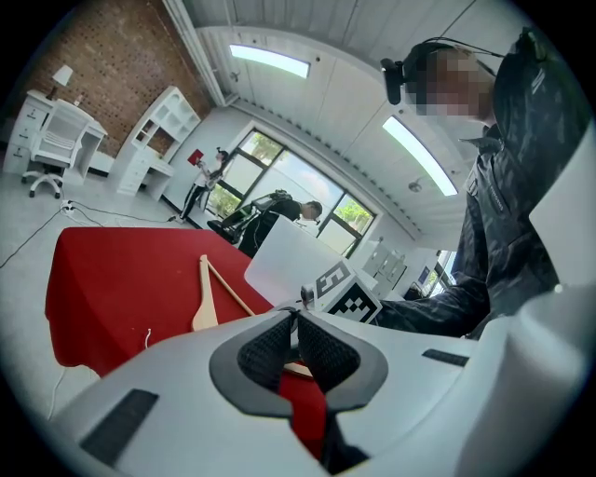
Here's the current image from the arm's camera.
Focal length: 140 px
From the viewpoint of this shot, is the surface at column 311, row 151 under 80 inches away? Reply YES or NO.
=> NO.
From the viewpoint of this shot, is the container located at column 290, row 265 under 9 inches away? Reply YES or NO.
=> NO.
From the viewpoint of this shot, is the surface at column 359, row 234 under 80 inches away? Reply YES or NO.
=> NO.
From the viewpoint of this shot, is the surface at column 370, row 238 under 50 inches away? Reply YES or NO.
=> NO.
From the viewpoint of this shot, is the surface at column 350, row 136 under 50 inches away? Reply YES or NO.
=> NO.
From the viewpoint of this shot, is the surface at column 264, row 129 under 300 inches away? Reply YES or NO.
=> YES.
